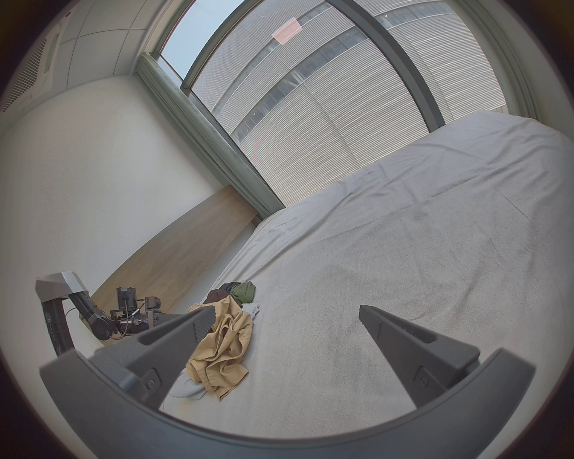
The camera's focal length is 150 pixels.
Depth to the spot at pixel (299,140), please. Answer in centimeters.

107.4 cm

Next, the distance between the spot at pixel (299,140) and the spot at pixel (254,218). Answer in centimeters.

81.3 cm

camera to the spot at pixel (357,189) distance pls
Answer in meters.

0.669 m

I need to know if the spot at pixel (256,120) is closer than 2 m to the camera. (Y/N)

Y

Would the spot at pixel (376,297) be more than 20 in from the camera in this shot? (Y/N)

N

